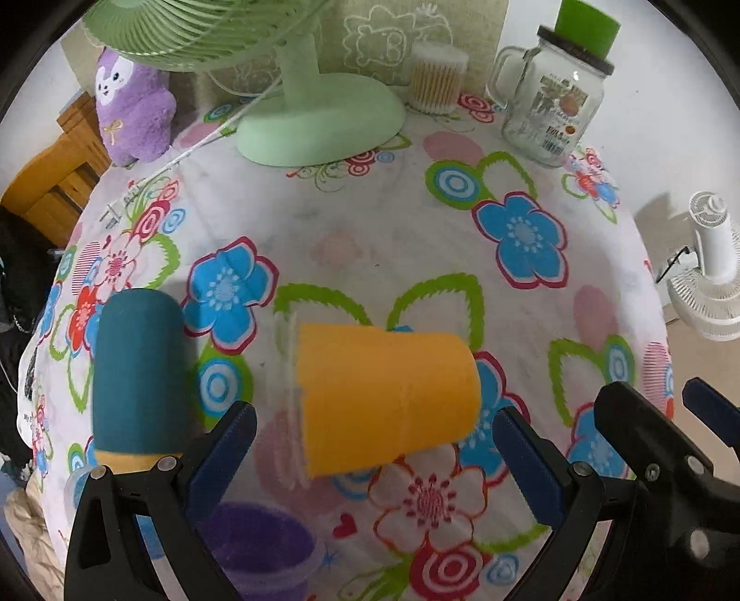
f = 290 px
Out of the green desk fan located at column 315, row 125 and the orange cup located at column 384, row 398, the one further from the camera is the green desk fan.
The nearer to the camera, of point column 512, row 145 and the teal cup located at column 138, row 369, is the teal cup located at column 138, row 369.
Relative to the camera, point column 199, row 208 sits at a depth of 197 millimeters.
